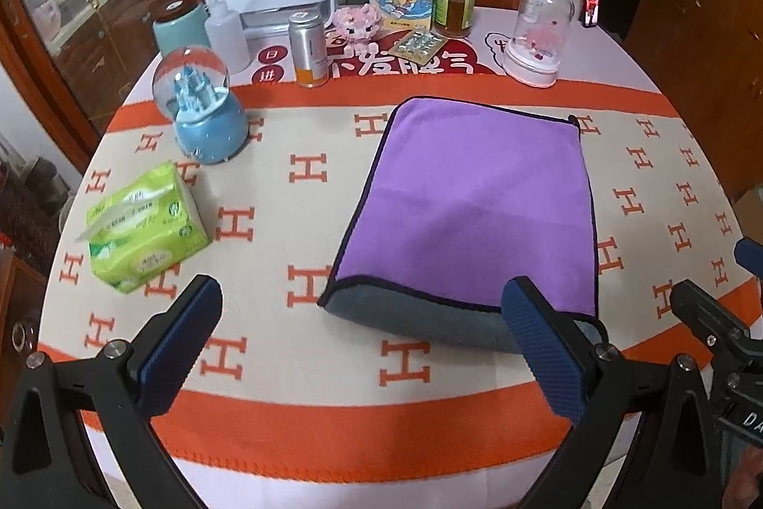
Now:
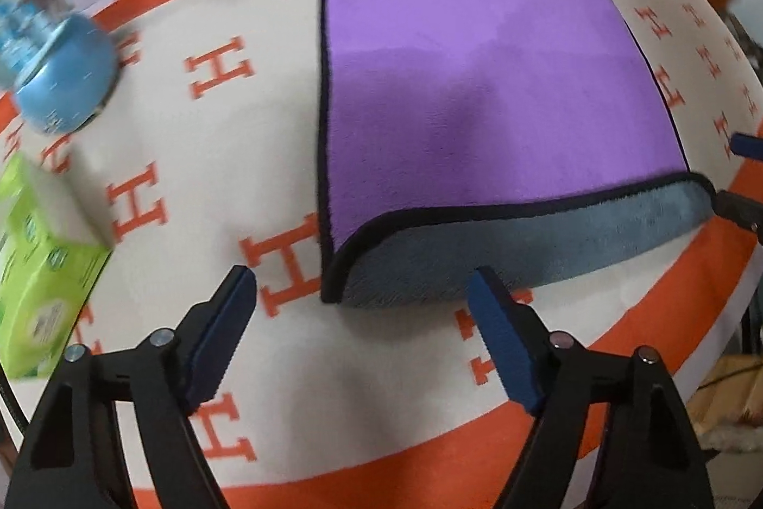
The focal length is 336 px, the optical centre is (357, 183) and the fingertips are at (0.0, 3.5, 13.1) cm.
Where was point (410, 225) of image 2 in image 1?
[366, 283]
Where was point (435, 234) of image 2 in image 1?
[378, 293]
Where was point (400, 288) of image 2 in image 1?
[355, 311]
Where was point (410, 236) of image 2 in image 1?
[365, 289]
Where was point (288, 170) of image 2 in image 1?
[325, 240]
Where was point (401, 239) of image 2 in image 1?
[359, 289]
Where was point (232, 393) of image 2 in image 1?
[247, 338]
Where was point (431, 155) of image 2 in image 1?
[398, 256]
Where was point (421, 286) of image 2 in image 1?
[365, 317]
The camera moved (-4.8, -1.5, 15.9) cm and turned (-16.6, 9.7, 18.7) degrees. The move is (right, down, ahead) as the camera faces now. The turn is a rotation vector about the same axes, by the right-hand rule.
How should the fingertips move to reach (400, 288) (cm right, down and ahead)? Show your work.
Match in image 1: (355, 311)
Lens distortion: small
With the camera's turn undone = (355, 311) rotated by (16.6, -9.7, -18.7) degrees = (324, 213)
Parallax in x = 324 − 400 = -76 px
Pixels from centre = 324 − 357 = -33 px
Depth = (focal length × move right − pixels from centre × move ahead) ÷ parallax = (336 × (-4.8) − (-33) × 15.9) ÷ (-76) = (-1612.8 − (-524.7)) ÷ (-76) = -1088.1 ÷ (-76) = 14.3 cm
Right of the camera ≈ 1.9 cm
Down from the camera ≈ 4.6 cm
From the fingertips = (right, down, depth) − fingertips = (1.9, 4.6, 14.3) − (0.0, 3.5, 13.1) = (1.9, 1.1, 1.2) cm
Between the fingers? maybe
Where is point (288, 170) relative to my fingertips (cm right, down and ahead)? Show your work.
Match in image 1: (325, 240)
Lens distortion: too large to triangulate
Estimated depth ≈ 18.8 cm
Right of the camera = (x − centre x) × depth ÷ focal length = (288 − 357) × 18.8 ÷ 336 = -3.9 cm
Down from the camera = (y − centre y) × depth ÷ focal length = (170 − 183) × 18.8 ÷ 336 = -0.7 cm
From the fingertips = (right, down, depth) − fingertips = (-3.9, -0.7, 18.8) − (0.0, 3.5, 13.1) = (-3.9, -4.2, 5.7) cm
Between the fingers? no
